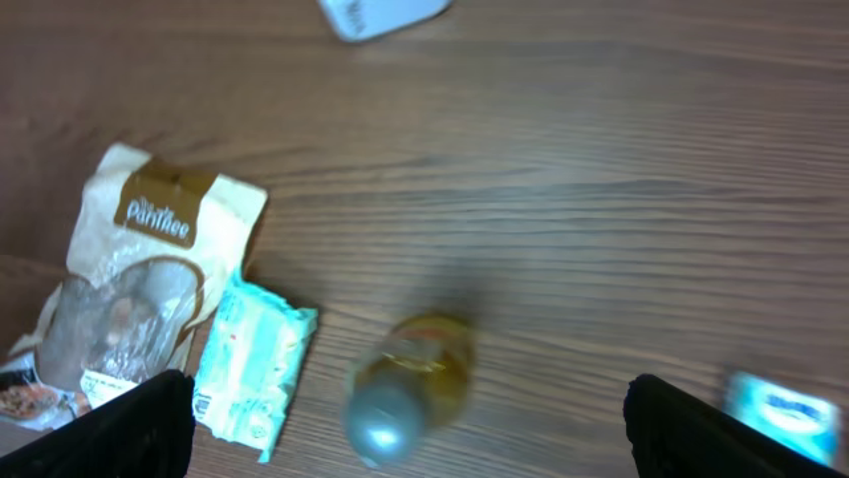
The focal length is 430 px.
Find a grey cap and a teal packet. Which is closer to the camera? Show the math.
Grey cap: at (388, 413), depth ≈ 14.8 cm
Teal packet: at (246, 380), depth ≈ 31.0 cm
Compare the depths: 14.8 < 31.0
Closer: grey cap
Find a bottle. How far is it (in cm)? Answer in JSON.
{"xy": [407, 380], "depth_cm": 16.1}
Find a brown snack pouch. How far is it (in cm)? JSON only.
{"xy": [166, 219], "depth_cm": 33.7}
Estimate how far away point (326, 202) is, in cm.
33.5
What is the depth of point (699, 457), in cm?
7.1
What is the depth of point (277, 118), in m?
0.35
